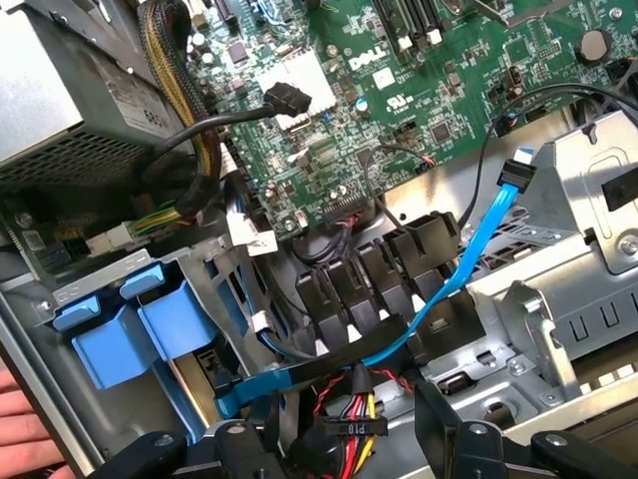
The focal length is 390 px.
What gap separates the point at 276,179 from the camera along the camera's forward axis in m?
0.29

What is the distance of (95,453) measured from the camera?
16.4 centimetres

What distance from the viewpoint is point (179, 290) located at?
6.44 inches

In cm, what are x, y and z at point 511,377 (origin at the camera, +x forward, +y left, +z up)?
(20.4, -10.2, -7.0)

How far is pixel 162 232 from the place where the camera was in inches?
9.75

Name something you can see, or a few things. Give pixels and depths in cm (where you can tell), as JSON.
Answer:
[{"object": "green motherboard", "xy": [400, 89], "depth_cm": 28.7}, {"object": "red-yellow power plug", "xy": [351, 414], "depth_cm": 14.0}, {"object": "grey power-supply box", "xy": [60, 81], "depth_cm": 14.2}, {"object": "blue data cable", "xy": [479, 230]}]

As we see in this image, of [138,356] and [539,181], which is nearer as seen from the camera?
[138,356]

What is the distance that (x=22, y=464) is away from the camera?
0.28 m

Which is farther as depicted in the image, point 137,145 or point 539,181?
point 539,181

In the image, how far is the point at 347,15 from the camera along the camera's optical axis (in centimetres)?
27.9

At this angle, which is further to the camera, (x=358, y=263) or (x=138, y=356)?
(x=358, y=263)

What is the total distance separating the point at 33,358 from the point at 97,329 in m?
0.03

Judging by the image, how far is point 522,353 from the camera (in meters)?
0.21

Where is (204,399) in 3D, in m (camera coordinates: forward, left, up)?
(0.176, 0.051, -0.070)

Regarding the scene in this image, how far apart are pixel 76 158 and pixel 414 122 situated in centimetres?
21.1

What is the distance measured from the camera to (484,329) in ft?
0.75

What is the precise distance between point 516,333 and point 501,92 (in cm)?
17.3

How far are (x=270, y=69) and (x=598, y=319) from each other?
0.27 meters
